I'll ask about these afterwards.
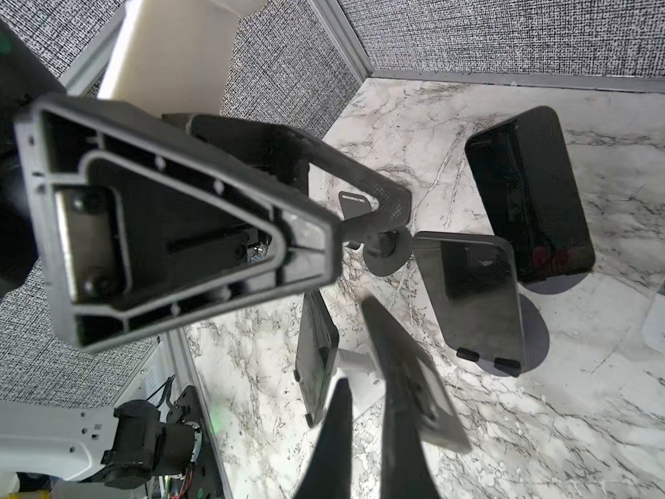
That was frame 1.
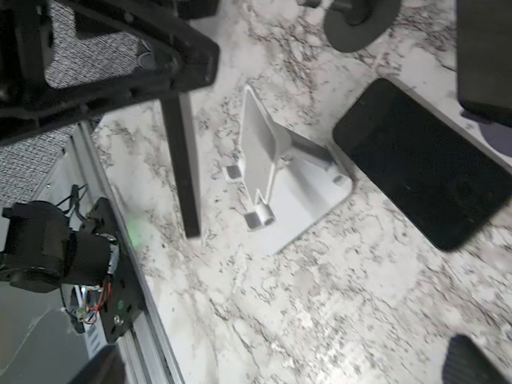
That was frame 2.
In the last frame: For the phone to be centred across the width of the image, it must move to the left.
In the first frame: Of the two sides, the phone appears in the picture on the right.
